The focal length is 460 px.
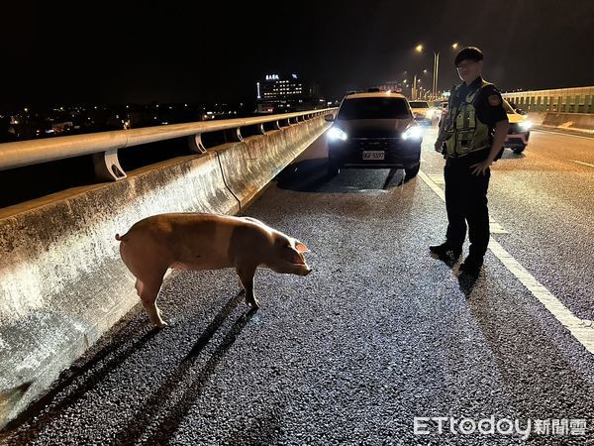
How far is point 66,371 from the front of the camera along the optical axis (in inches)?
106

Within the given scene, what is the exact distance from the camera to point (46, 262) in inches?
110

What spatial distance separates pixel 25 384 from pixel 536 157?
14.2 metres

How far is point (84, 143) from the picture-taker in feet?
10.9

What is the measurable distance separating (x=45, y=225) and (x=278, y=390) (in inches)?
68.0

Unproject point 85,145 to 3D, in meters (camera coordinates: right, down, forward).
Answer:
(-1.53, -0.56, 3.33)

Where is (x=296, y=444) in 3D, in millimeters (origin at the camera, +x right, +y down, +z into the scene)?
(-2, 1010, 2105)

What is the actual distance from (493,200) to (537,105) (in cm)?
3432

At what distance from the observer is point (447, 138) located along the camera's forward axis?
469cm

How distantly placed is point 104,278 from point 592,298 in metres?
3.74

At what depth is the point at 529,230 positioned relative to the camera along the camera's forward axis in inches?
226

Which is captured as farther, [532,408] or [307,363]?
[307,363]

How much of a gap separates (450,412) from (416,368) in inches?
16.3

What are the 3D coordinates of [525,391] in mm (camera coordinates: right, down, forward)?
(1227, 908, 2480)

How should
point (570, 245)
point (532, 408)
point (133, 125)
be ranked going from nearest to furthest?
point (532, 408)
point (570, 245)
point (133, 125)

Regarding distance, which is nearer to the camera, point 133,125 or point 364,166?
point 364,166

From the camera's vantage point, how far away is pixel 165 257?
300 cm

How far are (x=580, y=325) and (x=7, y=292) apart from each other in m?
3.60

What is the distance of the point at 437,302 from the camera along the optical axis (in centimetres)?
362

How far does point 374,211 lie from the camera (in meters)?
6.91

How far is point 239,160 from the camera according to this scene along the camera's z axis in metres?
8.32

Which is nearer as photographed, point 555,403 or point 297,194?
point 555,403

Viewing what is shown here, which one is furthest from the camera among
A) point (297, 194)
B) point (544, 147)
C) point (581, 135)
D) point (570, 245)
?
point (581, 135)
